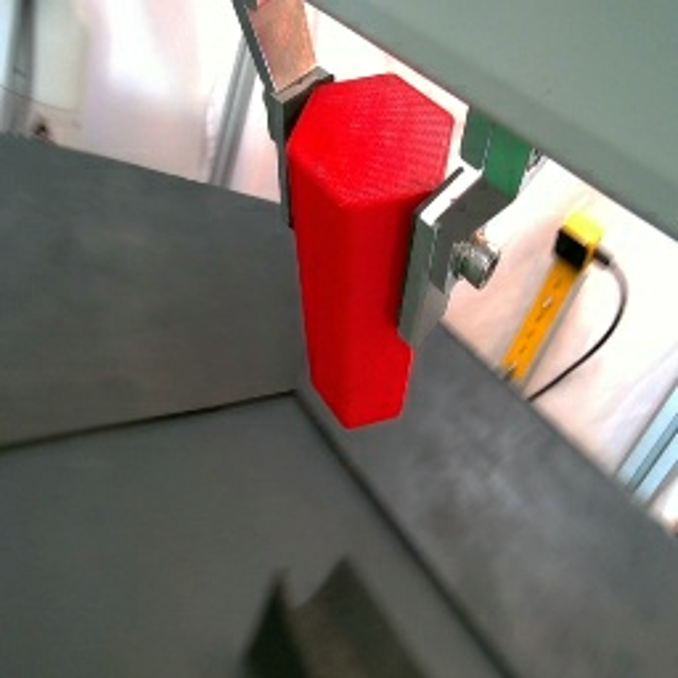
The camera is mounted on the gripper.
The spot at [30, 589] is at a depth of 11.1in.
The z-distance from the camera to the spot at [284, 144] is 5.2in.
The distance of the spot at [581, 621] from the spot at [59, 395] is about 20.8in.
The distance from the camera to the spot at [581, 621] is 16.3in.
In this image, the depth of the spot at [59, 395] is roughly 14.6in.
The spot at [141, 528] sits 13.8in from the camera.
